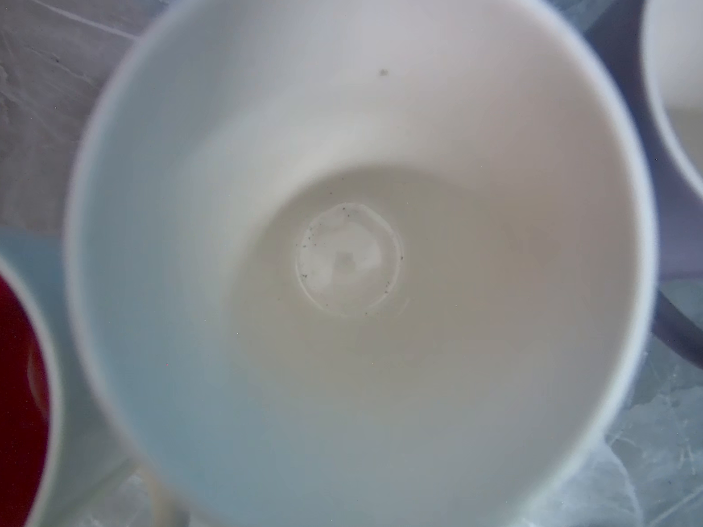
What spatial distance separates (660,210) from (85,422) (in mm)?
141

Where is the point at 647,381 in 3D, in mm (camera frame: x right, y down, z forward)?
(150, 56, 153)

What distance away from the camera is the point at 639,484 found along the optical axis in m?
0.149

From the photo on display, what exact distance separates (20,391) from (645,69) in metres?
0.231

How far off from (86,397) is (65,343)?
0.49 inches

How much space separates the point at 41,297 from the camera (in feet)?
0.213

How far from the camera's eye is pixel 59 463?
6.3 centimetres

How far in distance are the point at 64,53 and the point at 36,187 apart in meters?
0.070

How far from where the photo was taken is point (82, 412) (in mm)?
67

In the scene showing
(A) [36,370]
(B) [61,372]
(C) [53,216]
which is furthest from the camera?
(C) [53,216]

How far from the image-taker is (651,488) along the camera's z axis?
0.489 feet

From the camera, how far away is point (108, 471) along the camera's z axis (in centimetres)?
7.9

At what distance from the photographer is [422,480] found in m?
0.054

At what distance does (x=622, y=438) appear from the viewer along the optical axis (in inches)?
5.92

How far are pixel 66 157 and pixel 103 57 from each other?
5.4cm

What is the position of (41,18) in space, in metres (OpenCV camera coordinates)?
(-0.169, -0.125, 0.162)

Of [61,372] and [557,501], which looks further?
[557,501]

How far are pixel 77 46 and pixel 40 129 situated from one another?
4.7 cm

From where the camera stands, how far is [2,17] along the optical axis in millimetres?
161

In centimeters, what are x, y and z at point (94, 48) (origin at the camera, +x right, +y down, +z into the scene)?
(-13.9, -10.9, 16.1)

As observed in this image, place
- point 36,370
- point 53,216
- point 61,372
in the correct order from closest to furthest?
1. point 61,372
2. point 36,370
3. point 53,216

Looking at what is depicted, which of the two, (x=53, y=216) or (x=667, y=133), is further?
(x=53, y=216)

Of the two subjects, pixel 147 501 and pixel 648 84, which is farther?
pixel 147 501
